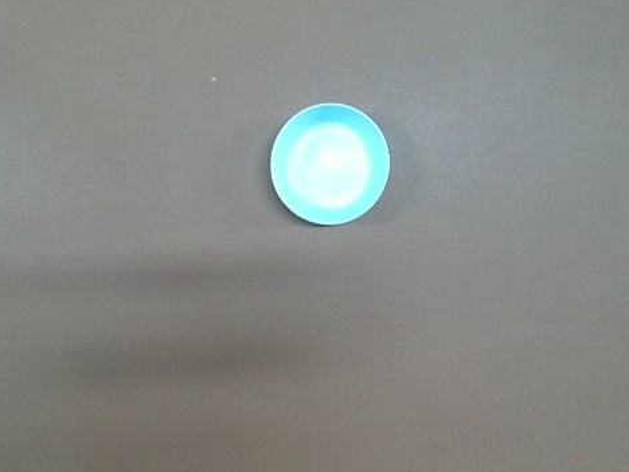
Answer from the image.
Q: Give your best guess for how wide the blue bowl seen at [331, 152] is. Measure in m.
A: 0.124 m
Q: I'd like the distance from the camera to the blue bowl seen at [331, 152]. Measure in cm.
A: I'd say 56.0 cm.
